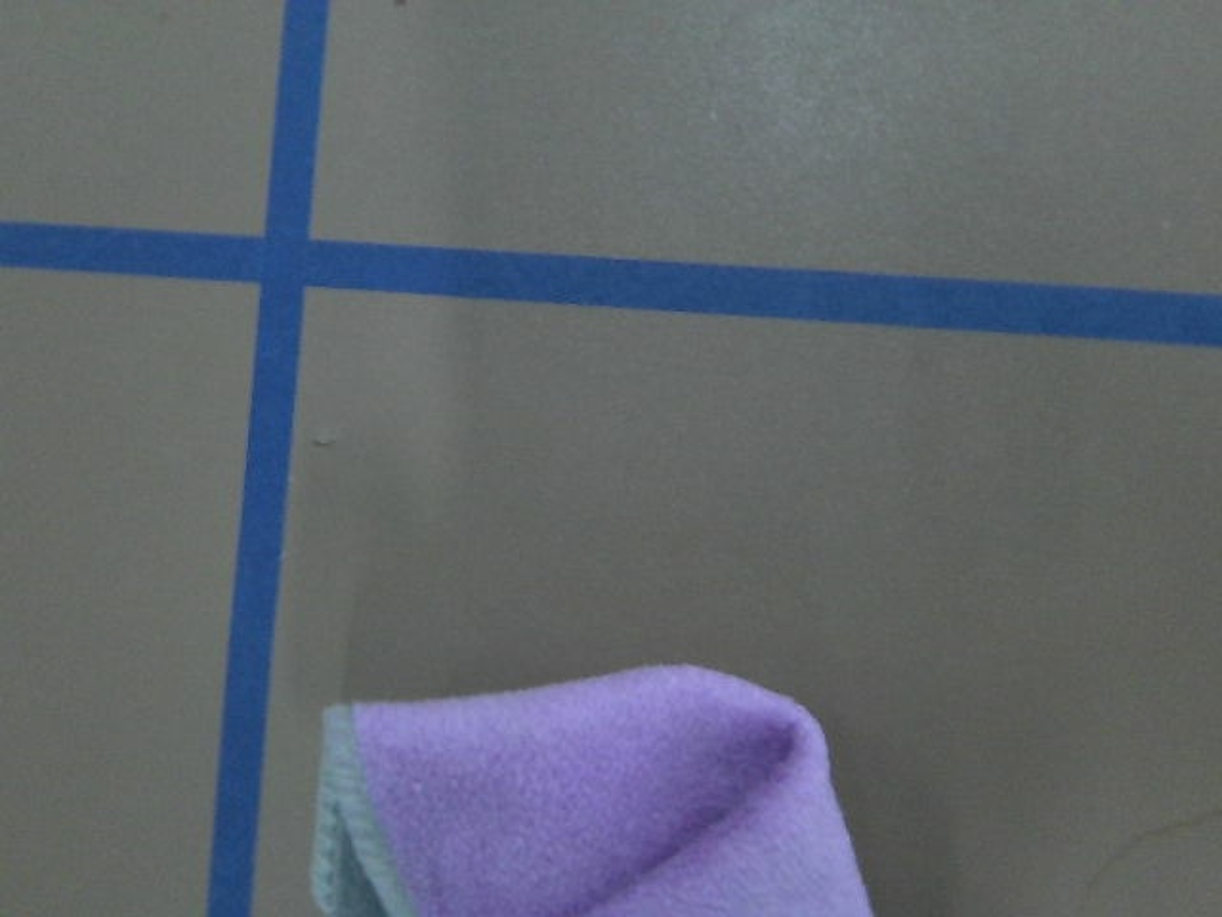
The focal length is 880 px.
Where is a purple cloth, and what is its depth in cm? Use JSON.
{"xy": [642, 791], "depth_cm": 15.9}
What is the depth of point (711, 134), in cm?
18.1
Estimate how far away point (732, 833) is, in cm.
15.4
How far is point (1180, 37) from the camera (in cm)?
17.1
